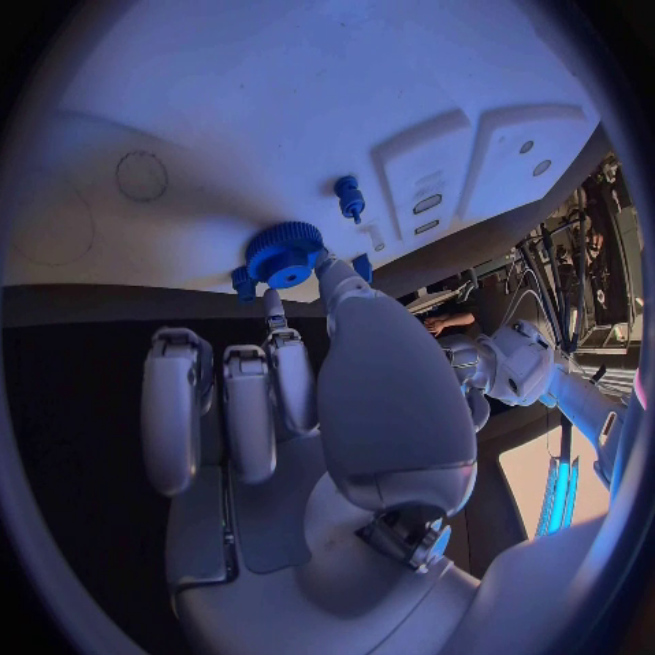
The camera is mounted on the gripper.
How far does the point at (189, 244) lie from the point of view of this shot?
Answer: The camera is 89 mm from the point at (189, 244).
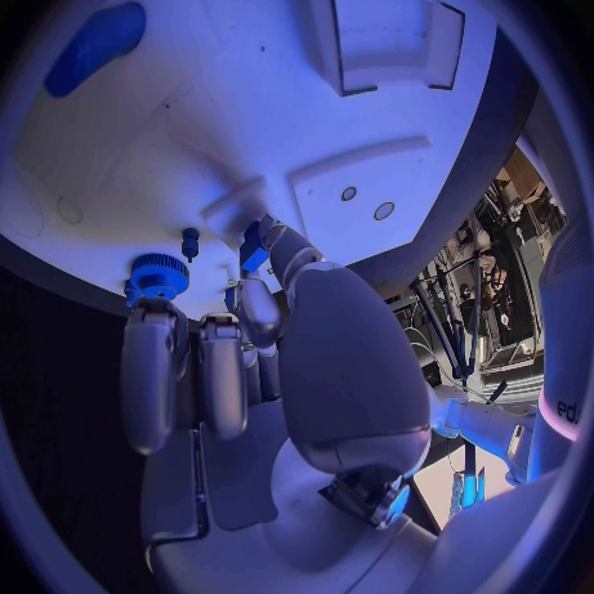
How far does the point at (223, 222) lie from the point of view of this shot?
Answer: The camera is 117 mm from the point at (223, 222).
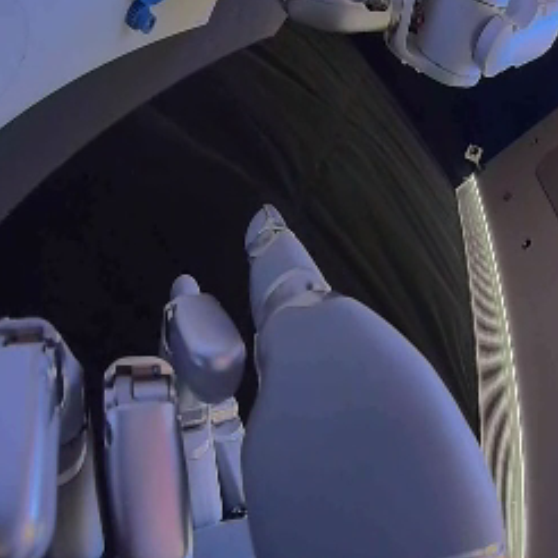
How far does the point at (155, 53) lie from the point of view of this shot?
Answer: The camera is 330 mm from the point at (155, 53).
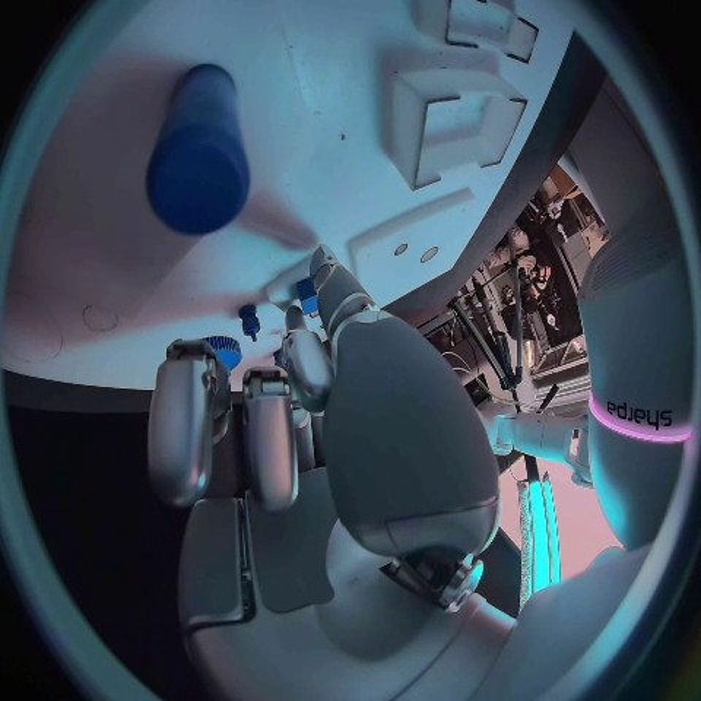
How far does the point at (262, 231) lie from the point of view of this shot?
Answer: The camera is 91 mm from the point at (262, 231).
